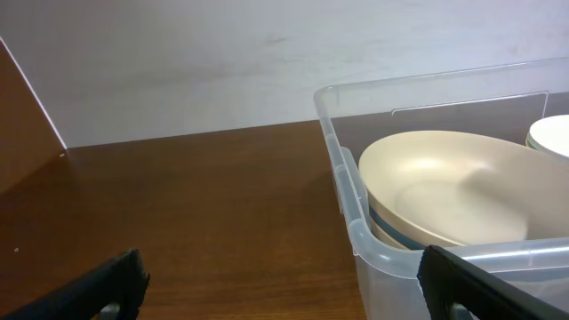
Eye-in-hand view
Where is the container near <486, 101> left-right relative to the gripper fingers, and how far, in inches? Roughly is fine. right: 10
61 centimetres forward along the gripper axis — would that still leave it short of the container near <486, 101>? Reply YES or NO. NO
